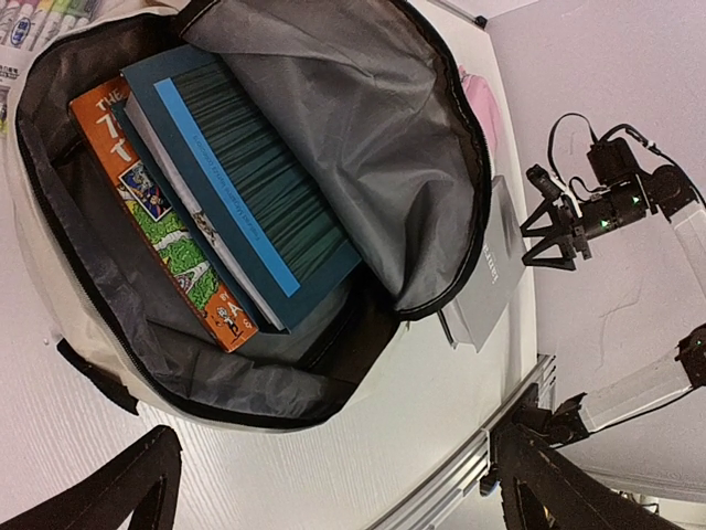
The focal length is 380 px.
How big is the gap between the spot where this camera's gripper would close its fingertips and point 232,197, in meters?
0.145

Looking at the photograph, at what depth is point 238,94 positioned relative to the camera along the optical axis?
0.660 feet

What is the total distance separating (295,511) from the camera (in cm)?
31.7

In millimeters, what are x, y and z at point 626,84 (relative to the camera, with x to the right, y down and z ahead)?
(515, -316, 499)

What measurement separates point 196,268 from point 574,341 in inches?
29.72

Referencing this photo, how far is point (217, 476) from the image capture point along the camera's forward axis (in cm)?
26.9

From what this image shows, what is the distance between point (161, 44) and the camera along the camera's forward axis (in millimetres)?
220

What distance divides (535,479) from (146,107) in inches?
8.59

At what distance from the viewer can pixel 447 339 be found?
482 mm

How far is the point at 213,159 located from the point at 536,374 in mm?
740

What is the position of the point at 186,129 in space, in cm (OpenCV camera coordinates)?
(-8.3, -6.8, 18.0)

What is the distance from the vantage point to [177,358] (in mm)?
220

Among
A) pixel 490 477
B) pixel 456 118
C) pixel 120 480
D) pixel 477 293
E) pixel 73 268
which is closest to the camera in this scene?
pixel 120 480

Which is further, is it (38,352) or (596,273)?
(596,273)

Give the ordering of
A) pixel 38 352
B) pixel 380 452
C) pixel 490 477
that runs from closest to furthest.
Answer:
pixel 38 352
pixel 380 452
pixel 490 477

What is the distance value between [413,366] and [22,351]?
397 millimetres

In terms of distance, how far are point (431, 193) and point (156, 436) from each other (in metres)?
0.223

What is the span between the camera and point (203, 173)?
18.5cm

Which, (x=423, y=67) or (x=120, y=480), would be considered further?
(x=423, y=67)

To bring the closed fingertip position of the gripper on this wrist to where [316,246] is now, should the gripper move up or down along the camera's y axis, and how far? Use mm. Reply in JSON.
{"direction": "up", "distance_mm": 59}

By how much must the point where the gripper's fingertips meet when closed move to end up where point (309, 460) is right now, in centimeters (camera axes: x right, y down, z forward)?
(-3.4, 14.7, 23.8)

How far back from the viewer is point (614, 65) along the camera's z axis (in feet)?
1.652

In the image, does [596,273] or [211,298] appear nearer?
[211,298]

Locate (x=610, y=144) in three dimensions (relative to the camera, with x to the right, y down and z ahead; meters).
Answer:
(0.384, -0.164, 0.429)

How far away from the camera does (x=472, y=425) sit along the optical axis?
53.6 centimetres

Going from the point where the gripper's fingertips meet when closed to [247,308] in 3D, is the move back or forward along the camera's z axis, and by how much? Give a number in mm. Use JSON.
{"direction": "forward", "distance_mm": 138}

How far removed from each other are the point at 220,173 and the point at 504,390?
24.43 inches
